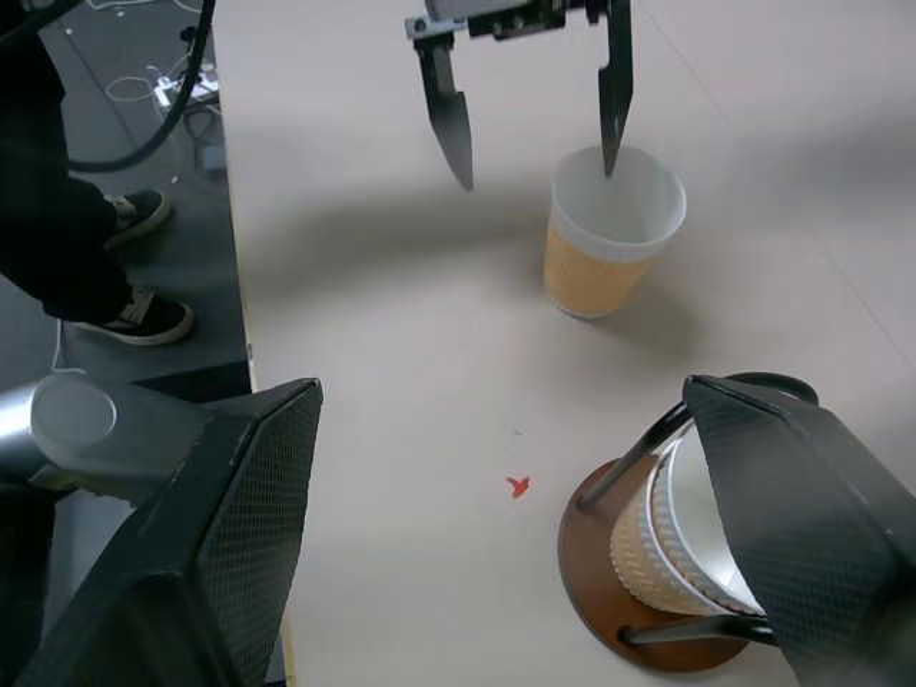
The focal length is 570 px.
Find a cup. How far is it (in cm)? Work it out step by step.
Location: (611, 225)
Opposite edges: (606, 314), (624, 147)
Apparent size = √((624 − 606)² + (314 − 147)²) = 168 px
Physical size ≈ 9.9 cm
Distance = focal length × physical size / apparent size = 570 × 9.9 / 168 = 33.6 cm
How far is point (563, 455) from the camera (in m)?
0.321
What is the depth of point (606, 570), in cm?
28.4
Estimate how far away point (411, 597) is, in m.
0.282
